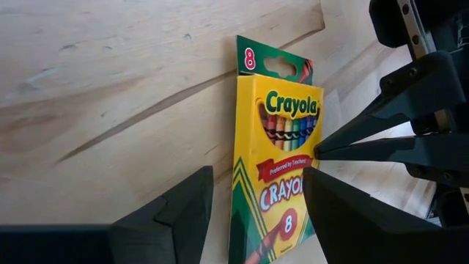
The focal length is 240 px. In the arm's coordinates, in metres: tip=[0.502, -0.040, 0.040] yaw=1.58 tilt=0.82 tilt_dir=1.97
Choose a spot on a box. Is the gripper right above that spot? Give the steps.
Box: at (275, 176)
Going straight down, the gripper lands at: (251, 174)
Gap right in the picture ~ 0.018 m
Gap up in the picture ~ -0.004 m
Picture right, in the arm's axes = (cos(yaw), sin(yaw)) = (cos(1.58), sin(1.58)) = (-0.009, 1.000)
Picture up, in the arm's axes = (-sin(yaw), cos(yaw)) = (-1.000, -0.009)
Move = gap right * picture right + gap up * picture up = 0.018 * (-0.009, 1.000) + (-0.004) * (-1.000, -0.009) = (0.004, 0.018) m
Target = tip + move = (0.502, -0.040) + (0.004, 0.018) = (0.506, -0.022) m
Length of the move = sqrt(0.004**2 + 0.018**2) = 0.018 m
Lined up (within 0.02 m)? 0.018 < 0.02, so yes
